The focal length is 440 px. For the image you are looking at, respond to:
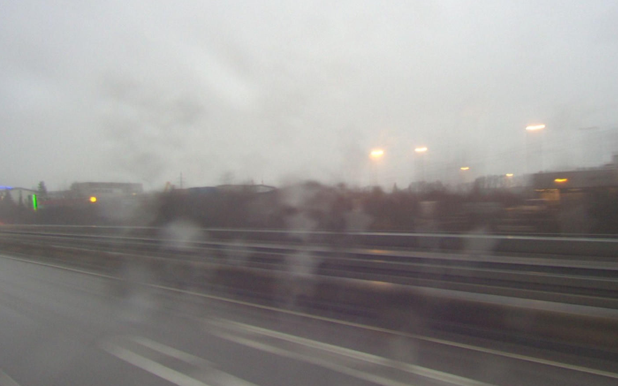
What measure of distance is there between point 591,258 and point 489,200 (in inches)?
617

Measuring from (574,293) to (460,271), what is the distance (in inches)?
56.4

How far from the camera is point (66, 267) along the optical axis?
13984 mm

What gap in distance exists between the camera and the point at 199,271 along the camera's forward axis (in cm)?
1083

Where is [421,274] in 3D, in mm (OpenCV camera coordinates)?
(1633, 1141, 6296)

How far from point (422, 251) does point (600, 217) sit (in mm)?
15691

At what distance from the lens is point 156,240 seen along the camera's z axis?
475 inches

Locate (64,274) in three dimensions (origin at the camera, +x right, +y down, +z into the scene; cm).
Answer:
(-660, 215, 1216)

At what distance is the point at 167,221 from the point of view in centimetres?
3993

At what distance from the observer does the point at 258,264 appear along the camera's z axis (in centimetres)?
868

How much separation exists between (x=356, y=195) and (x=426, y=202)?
6.38 m

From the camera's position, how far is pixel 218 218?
111 ft

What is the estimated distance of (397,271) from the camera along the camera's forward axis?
6547mm

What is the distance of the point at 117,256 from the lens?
15.8 metres

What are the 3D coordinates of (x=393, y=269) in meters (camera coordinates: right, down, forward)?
(1.30, 1.13, 6.64)

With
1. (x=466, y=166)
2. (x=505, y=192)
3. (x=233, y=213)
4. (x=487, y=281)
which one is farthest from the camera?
(x=233, y=213)

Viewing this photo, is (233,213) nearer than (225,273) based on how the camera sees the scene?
No

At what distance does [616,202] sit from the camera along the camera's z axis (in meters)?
17.1

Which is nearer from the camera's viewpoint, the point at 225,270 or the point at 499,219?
the point at 225,270

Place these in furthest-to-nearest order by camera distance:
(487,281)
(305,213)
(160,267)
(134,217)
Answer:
1. (134,217)
2. (305,213)
3. (160,267)
4. (487,281)

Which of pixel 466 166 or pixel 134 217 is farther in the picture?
pixel 134 217

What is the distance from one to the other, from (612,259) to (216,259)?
7.28m

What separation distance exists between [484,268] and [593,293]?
170cm
